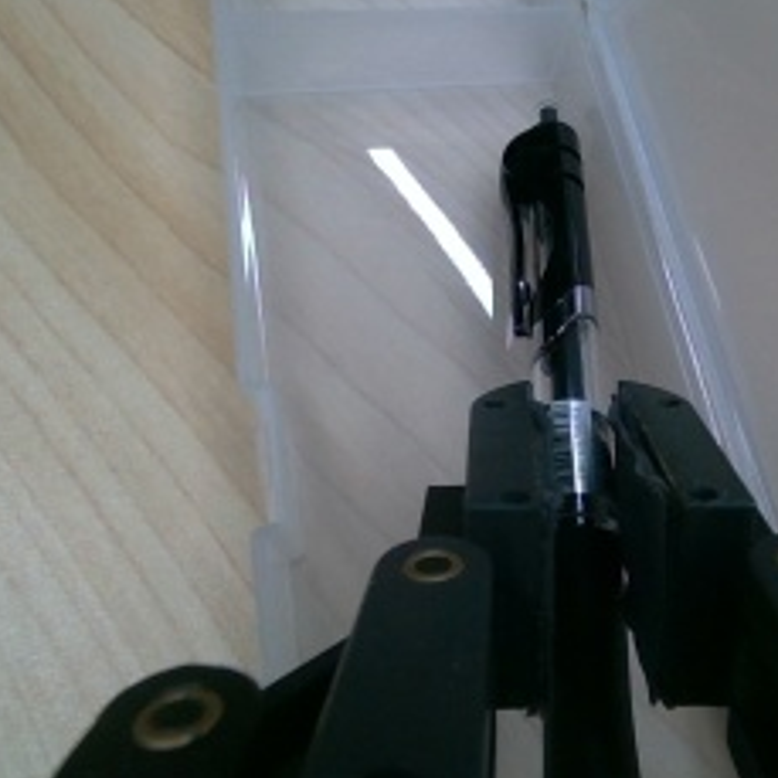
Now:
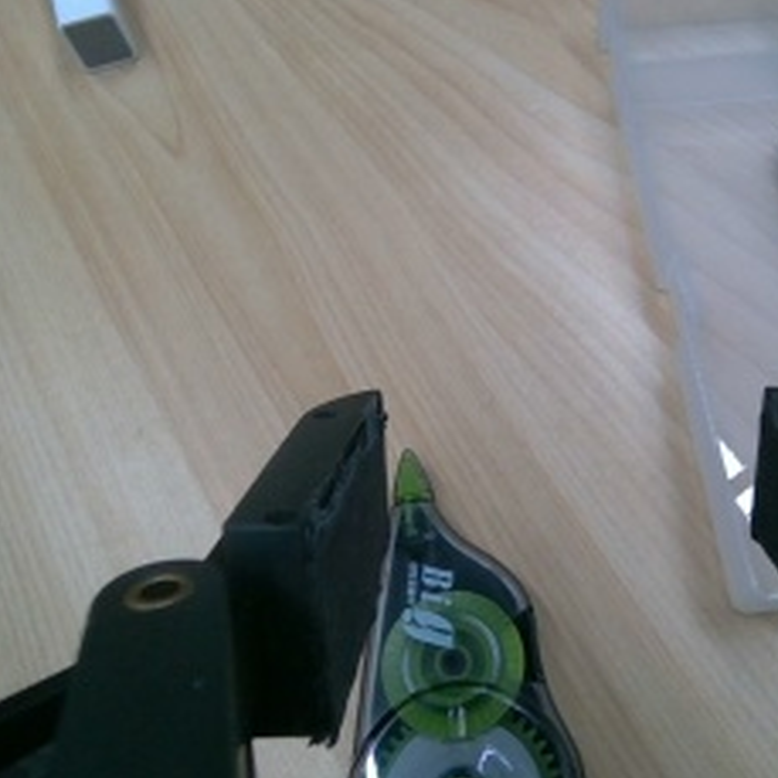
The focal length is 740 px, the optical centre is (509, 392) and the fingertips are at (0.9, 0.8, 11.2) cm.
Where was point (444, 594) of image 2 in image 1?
out of view
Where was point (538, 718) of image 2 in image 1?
out of view
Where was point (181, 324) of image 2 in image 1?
out of view
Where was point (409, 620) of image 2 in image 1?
out of view
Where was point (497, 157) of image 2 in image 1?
[25, 143]
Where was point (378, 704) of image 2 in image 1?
out of view
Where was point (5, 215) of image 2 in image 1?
out of view
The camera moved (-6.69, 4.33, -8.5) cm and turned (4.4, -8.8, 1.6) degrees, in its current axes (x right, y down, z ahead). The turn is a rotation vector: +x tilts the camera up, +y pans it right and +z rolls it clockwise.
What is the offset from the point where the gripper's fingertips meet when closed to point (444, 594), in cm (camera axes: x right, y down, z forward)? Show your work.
In image 1: out of view, so can't triangulate
Depth ≈ 16.5 cm
Right of the camera = (x - centre x) × depth / focal length = (444 - 509) × 16.5 / 740 = -1.4 cm
Down from the camera = (y - centre y) × depth / focal length = (594 - 392) × 16.5 / 740 = 4.5 cm
From the fingertips = (right, down, depth) - fingertips = (-1.4, 4.5, 16.5) - (0.9, 0.8, 11.2) = (-2.3, 3.7, 5.3) cm
Between the fingers? no
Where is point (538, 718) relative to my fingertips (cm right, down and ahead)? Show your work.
In image 1: out of view, so can't triangulate
Depth ≈ 15.4 cm
Right of the camera = (x - centre x) × depth / focal length = (538 - 509) × 15.4 / 740 = 0.6 cm
Down from the camera = (y - centre y) × depth / focal length = (718 - 392) × 15.4 / 740 = 6.8 cm
From the fingertips = (right, down, depth) - fingertips = (0.6, 6.8, 15.4) - (0.9, 0.8, 11.2) = (-0.3, 6.0, 4.2) cm
Between the fingers? no
